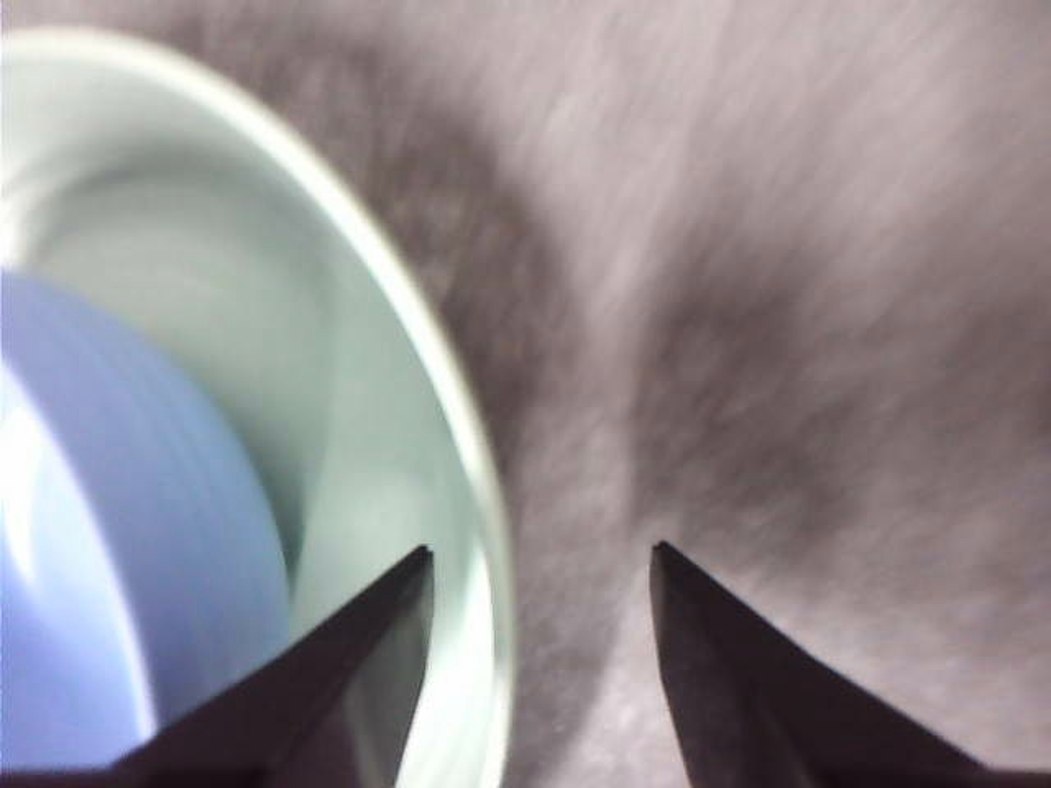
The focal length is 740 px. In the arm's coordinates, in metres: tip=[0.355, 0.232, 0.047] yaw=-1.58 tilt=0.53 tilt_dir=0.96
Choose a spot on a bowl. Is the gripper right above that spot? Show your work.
Bowl: at (143, 567)
Where the gripper would land: (563, 556)
Error right in the picture: about -0.035 m
Error up in the picture: about 0.008 m
Picture right, in the arm's axes = (cos(yaw), sin(yaw)) = (cos(-1.58), sin(-1.58)) = (-0.009, -1.000)
Picture up, in the arm's axes = (-sin(yaw), cos(yaw)) = (1.000, -0.009)
Move = error right * picture right + error up * picture up = -0.035 * (-0.009, -1.000) + 0.008 * (1.000, -0.009) = (0.008, 0.035) m
Goal = tip + move = (0.355, 0.232) + (0.008, 0.035) = (0.363, 0.267) m
Distance to move = sqrt(0.008^2 + 0.035^2) = 0.036 m
Lined up (within 0.02 m)? 0.036 >= 0.02, so no
